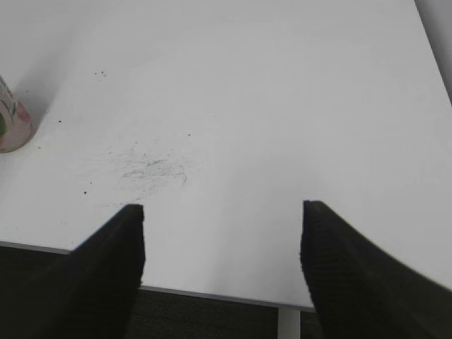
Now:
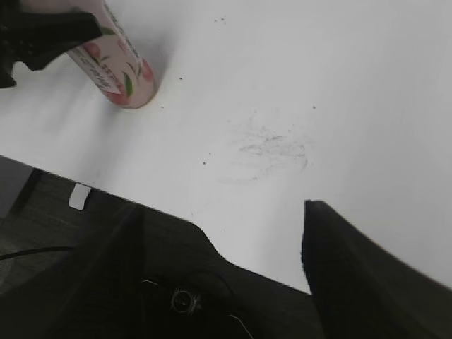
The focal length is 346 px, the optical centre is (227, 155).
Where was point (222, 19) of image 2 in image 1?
[102, 72]
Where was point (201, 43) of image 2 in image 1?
[81, 91]
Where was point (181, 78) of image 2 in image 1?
[60, 121]
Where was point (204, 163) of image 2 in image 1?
[84, 193]
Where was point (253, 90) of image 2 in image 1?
[133, 125]
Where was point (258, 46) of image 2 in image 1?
[136, 91]
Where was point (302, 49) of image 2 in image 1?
[175, 91]
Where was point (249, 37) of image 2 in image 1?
[127, 85]
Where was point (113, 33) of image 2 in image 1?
out of view
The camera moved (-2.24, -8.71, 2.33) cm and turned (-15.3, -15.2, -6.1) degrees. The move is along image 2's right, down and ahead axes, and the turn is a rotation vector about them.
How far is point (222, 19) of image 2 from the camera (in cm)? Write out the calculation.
In image 1: (102, 72)
Lens distortion: small
Corrected for the turn = (102, 72) rotated by (15.3, 15.2, 6.1) degrees = (206, -36)
Disparity in y = -36 - 19 = -55 px
Pixels from centre = -36 - 155 = -191 px
Depth = (focal length × move down - pixels from centre × move ahead) / disparity = (346 × (-8.71) - (-191) × 2.33) / (-55) = (-3013.66 - (-445.03)) / (-55) = -2568.63 / (-55) = 46.7 cm
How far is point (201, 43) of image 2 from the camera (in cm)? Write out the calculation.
In image 1: (81, 91)
Lens distortion: small
Corrected for the turn = (81, 91) rotated by (15.3, 15.2, 6.1) degrees = (185, -15)
Disparity in y = -15 - 43 = -58 px
Pixels from centre = -15 - 155 = -170 px
Depth = (focal length × move down - pixels from centre × move ahead) / disparity = (346 × (-8.71) - (-170) × 2.33) / (-58) = (-3013.66 - (-396.1)) / (-58) = -2617.56 / (-58) = 45.1 cm
